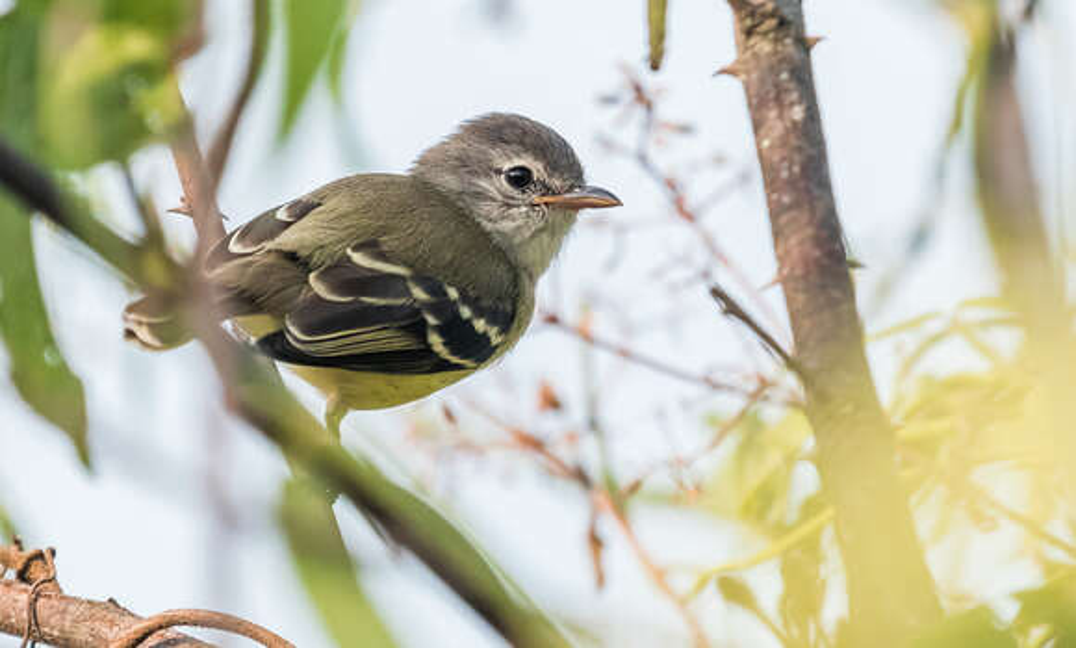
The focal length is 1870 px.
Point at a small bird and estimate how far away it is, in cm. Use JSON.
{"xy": [399, 266], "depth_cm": 36.0}
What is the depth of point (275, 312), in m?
0.33
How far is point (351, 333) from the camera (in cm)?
33.6
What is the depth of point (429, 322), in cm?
35.8
